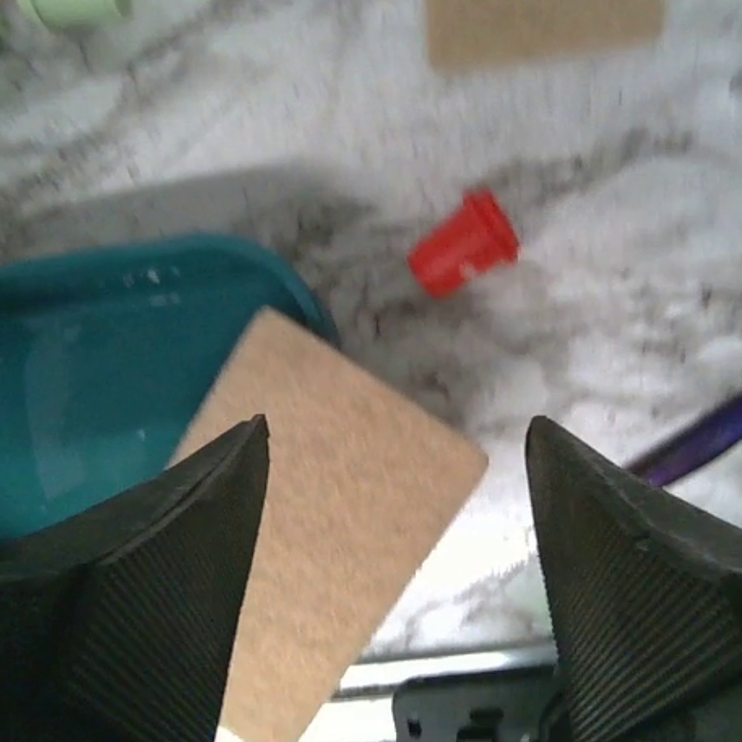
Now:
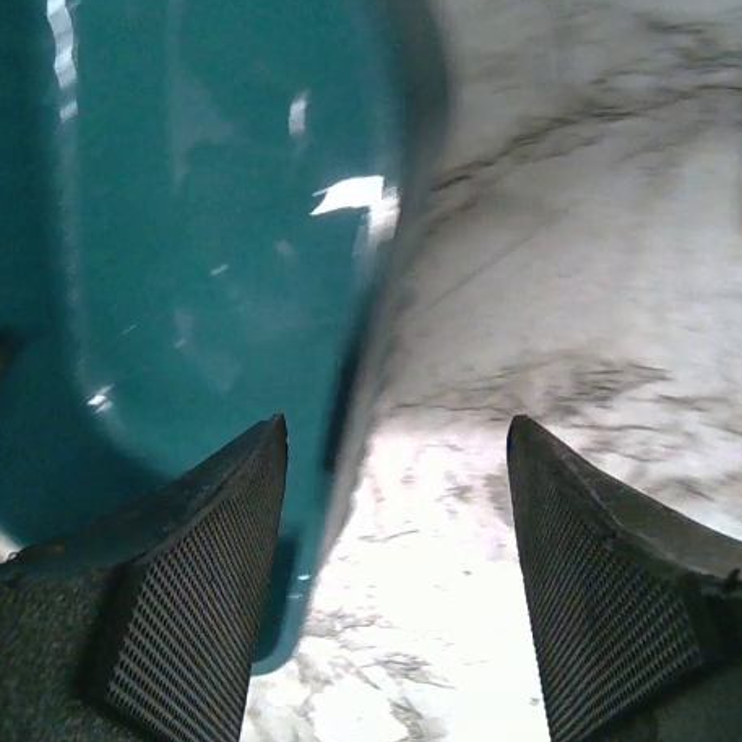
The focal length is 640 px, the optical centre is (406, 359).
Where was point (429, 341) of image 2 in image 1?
[157, 212]
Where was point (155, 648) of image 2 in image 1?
on the gripper
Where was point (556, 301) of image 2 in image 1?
[272, 153]
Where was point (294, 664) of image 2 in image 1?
hidden
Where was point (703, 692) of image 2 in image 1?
on the gripper
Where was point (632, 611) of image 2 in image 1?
on the gripper
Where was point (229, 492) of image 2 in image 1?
on the gripper
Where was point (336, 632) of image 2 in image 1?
hidden
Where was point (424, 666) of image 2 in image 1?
hidden
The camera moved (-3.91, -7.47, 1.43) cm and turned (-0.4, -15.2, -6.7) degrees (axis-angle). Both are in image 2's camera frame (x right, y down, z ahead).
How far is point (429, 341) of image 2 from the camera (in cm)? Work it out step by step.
Same point in image 1: (157, 212)
Lens distortion: small
With the camera's turn undone = (157, 212) rotated by (0.4, 15.2, 6.7) degrees = (355, 199)
Parallax in y = 199 − 341 = -142 px
Pixels from centre = 199 − 359 = -160 px
Depth = (focal length × move down − pixels from centre × move ahead) / parallax = (640 × (-7.47) − (-160) × 1.43) / (-142) = (-4780.8 − (-228.8)) / (-142) = -4552 / (-142) = 32.1 cm
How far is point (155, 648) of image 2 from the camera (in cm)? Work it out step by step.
Same point in image 1: it moves with the camera, so can't triangulate
Depth by eye ≈ 7.1 cm
